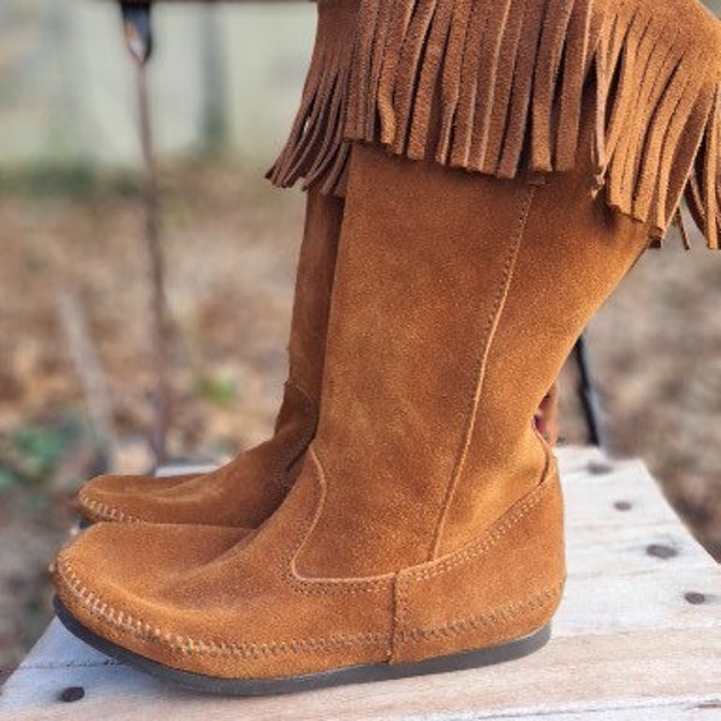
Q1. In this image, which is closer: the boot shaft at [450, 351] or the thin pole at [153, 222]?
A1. The boot shaft.

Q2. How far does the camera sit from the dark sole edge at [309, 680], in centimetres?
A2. Approx. 94.0 cm.

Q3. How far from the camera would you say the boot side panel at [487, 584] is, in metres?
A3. Approx. 0.953 m.

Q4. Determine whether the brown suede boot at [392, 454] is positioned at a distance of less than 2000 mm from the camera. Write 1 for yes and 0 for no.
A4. 1

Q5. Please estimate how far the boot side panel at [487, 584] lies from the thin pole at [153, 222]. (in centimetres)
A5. Approx. 47.7 cm.

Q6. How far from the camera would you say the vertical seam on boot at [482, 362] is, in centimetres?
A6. Approx. 90.0 cm.

